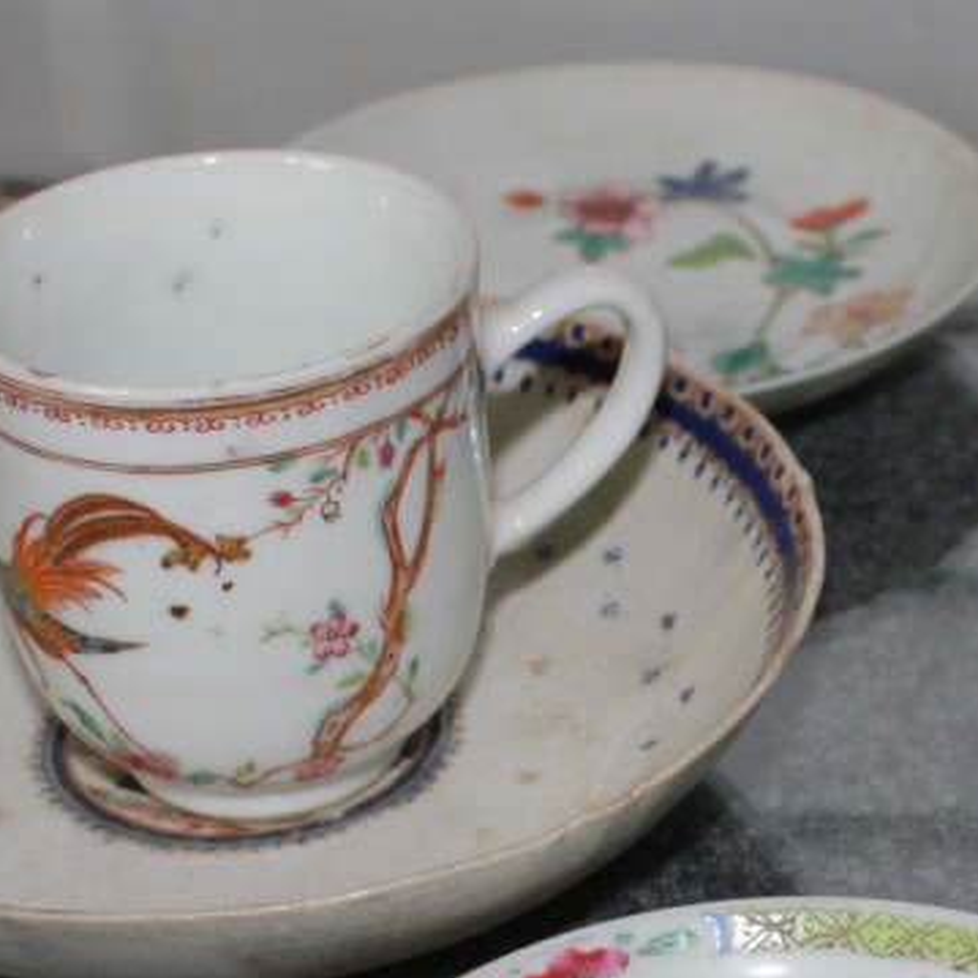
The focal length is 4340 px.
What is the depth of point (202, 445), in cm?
46.5
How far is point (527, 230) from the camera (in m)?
0.653
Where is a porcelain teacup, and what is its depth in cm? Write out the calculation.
Position in the image: (254, 459)
Opposite edges: (238, 815), (271, 151)
Size in the image = √((271 − 238)² + (815 − 151)²) = 665 px
Actual size ≈ 7.5 cm
Depth = focal length × actual size ÷ size in the image = 4340 × 7.5 ÷ 665 = 48.9 cm
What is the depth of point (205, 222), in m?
0.504
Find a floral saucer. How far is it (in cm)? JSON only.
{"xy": [69, 864], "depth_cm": 50.4}
